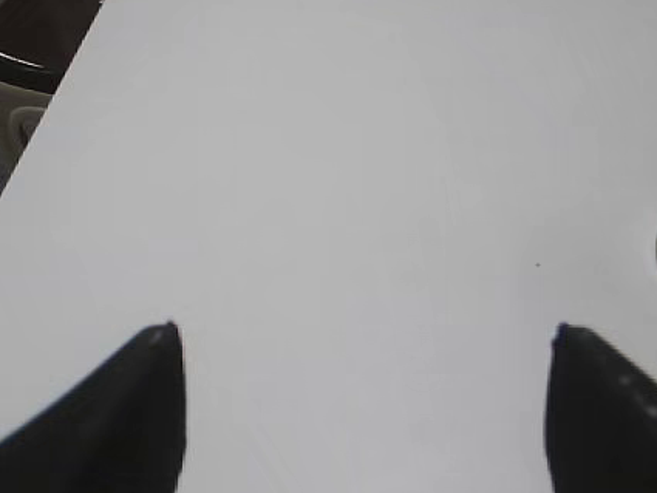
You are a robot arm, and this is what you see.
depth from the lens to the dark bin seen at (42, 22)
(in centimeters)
93 centimeters
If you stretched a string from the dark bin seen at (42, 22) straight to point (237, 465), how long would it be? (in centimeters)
75 centimeters
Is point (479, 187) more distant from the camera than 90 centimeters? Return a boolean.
false
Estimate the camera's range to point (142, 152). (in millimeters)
485 millimeters
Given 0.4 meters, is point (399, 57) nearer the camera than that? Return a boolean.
false
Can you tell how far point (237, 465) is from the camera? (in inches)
14 inches
